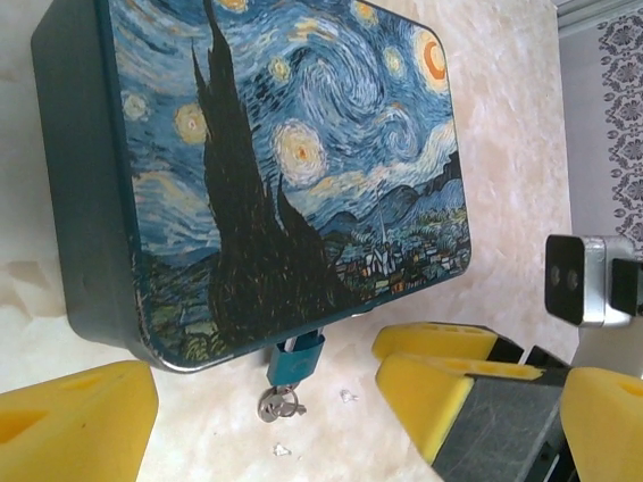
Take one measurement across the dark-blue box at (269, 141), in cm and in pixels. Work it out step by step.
True span ≈ 18.1 cm
Endpoints: (49, 170), (452, 117)
Span in the image = √((452 - 49)² + (170 - 117)²) = 406 px
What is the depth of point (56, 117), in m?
0.148
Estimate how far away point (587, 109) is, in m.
0.688
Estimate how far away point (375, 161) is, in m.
0.186
